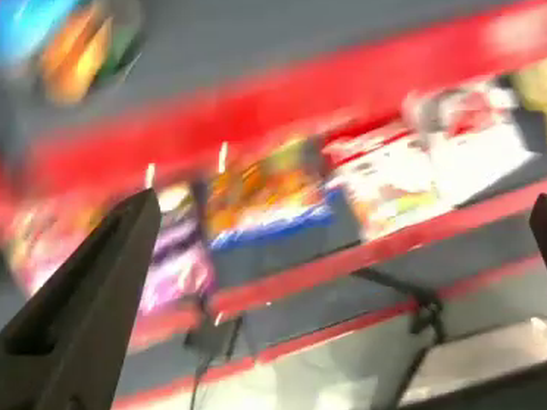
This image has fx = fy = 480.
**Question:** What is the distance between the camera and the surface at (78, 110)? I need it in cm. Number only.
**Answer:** 26.5

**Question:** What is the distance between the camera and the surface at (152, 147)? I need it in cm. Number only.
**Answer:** 27.1

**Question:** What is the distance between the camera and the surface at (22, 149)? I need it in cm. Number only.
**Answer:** 26.2

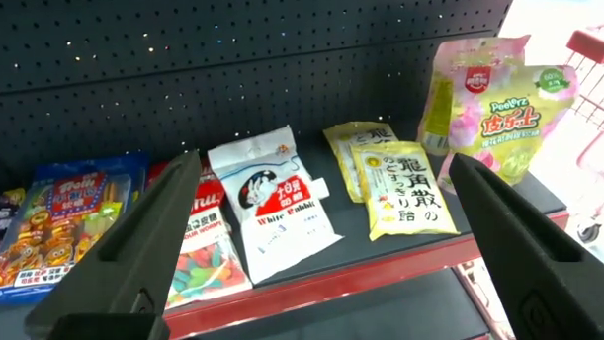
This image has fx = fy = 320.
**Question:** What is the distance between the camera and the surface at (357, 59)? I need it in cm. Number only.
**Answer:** 58.0

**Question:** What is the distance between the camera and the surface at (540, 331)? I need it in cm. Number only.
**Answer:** 7.8

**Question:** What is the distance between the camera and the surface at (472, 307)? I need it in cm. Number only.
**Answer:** 80.2

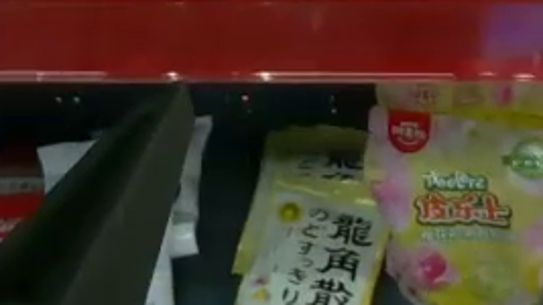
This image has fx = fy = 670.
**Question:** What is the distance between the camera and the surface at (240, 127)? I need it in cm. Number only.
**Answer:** 80.7

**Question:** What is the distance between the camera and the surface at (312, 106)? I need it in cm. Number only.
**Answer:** 77.3

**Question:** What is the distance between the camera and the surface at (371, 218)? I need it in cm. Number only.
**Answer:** 67.6

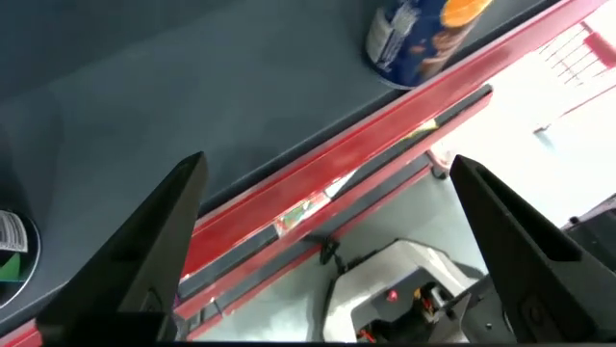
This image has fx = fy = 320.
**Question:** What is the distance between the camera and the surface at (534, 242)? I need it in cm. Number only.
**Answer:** 8.4

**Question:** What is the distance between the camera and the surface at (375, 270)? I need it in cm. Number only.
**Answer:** 92.8

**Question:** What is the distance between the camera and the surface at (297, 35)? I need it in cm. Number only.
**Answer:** 25.8

